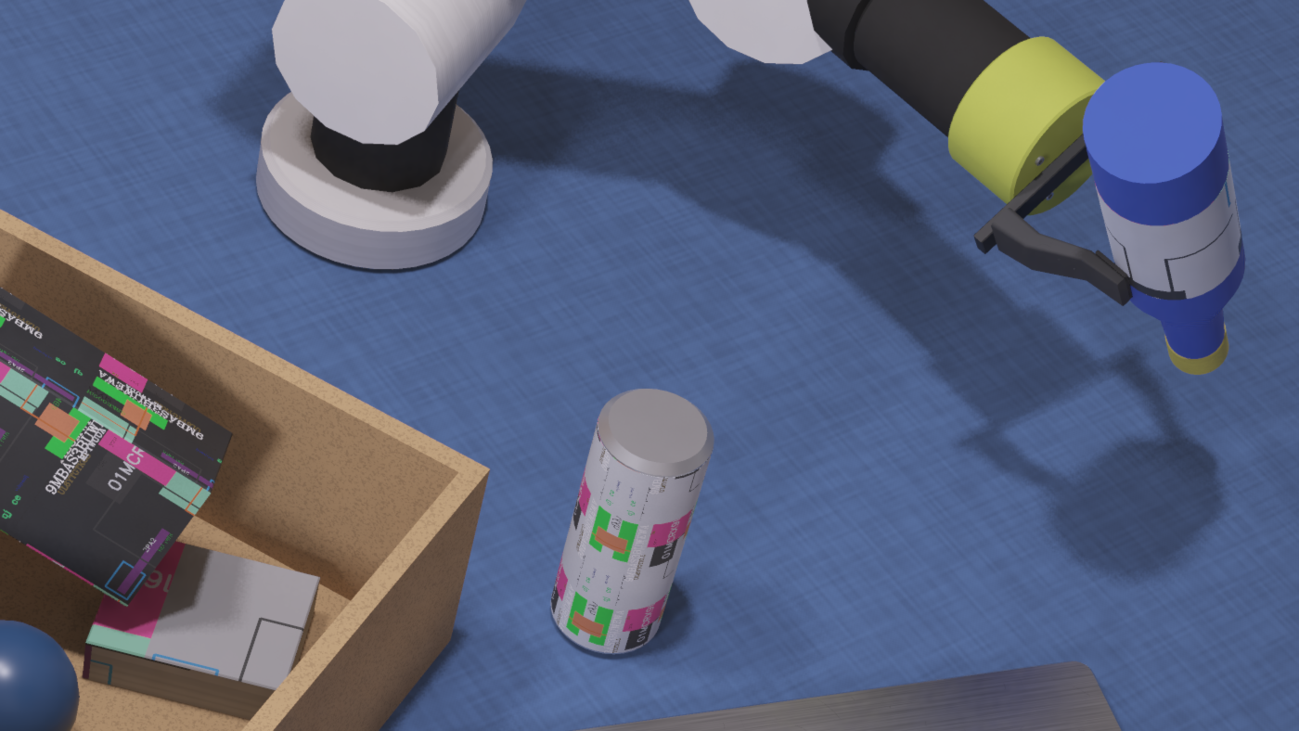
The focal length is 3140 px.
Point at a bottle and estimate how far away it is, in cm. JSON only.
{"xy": [1169, 203], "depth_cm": 136.9}
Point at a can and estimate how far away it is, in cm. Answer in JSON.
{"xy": [631, 519], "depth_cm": 140.7}
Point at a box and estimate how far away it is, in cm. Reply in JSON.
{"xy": [205, 631], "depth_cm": 140.5}
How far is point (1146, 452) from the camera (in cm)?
164.5
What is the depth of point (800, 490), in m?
1.577
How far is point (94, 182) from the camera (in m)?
1.634
